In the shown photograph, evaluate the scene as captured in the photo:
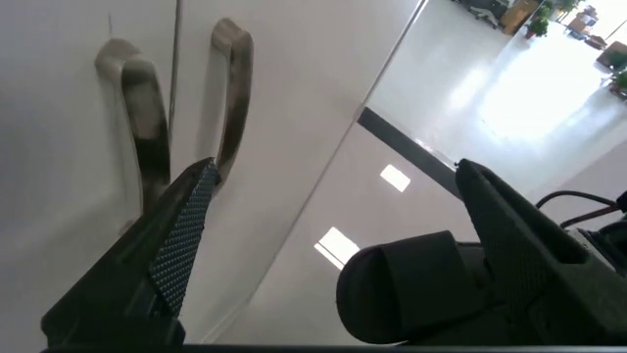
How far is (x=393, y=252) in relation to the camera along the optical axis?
12.27 inches

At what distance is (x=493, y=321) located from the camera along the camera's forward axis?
0.953ft

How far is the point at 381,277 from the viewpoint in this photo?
325 millimetres

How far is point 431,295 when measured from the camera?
29.6 centimetres
